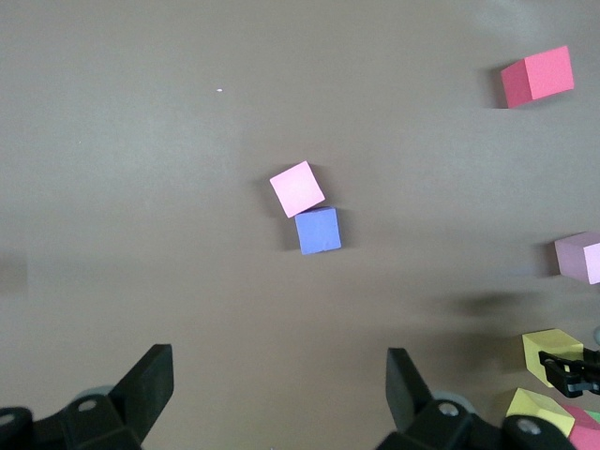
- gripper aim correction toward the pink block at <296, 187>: Right: 0 cm / up: 9 cm
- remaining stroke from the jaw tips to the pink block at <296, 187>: 36 cm
